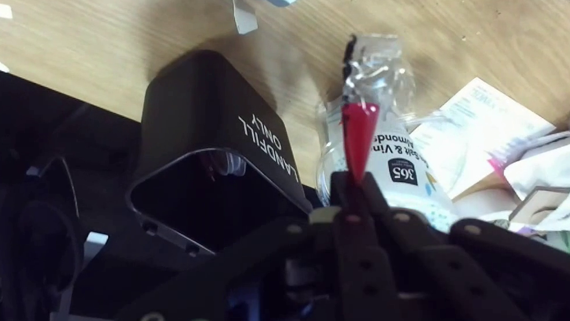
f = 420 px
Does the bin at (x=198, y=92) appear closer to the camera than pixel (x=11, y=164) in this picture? Yes.
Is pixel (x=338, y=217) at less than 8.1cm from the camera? No.
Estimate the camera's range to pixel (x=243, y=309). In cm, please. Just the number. 10.2
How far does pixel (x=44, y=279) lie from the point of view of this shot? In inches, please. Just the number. 44.9
